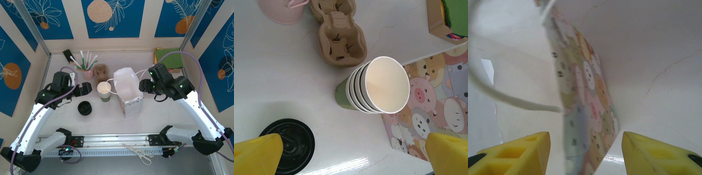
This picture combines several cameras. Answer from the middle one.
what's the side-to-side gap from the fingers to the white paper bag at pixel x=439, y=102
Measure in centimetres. right: 13.9
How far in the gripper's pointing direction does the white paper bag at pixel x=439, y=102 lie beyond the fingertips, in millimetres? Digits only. 128
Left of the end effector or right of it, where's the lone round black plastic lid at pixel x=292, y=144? left
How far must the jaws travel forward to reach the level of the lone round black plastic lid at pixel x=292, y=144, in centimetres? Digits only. 11.4
